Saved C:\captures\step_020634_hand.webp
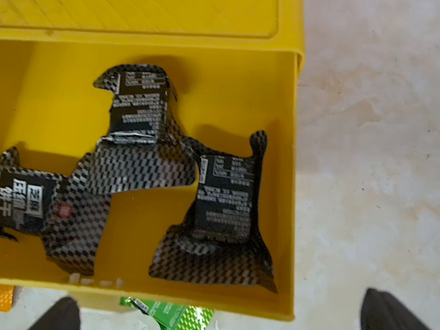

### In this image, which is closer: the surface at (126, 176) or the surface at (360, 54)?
The surface at (126, 176) is closer.

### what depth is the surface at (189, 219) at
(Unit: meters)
Maybe 0.204m.

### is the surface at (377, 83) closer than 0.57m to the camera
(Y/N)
Y

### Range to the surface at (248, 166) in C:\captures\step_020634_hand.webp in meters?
The depth is 0.207m.

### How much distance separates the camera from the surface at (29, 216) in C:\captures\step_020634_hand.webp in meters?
About 0.201m.

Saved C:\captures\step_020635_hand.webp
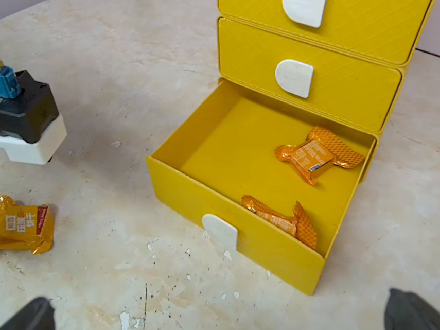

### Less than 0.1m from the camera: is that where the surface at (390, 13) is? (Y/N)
N

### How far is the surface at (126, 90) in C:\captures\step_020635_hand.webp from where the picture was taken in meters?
Depth: 0.511m.

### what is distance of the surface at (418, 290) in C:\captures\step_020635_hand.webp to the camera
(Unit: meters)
0.330m or so.

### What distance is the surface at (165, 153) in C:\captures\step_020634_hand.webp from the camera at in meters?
Looks like 0.216m.

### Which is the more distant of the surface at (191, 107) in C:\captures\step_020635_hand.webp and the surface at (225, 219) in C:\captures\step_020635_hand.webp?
That would be the surface at (191, 107) in C:\captures\step_020635_hand.webp.

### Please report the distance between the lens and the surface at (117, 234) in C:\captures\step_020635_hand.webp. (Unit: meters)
That's 0.369m.

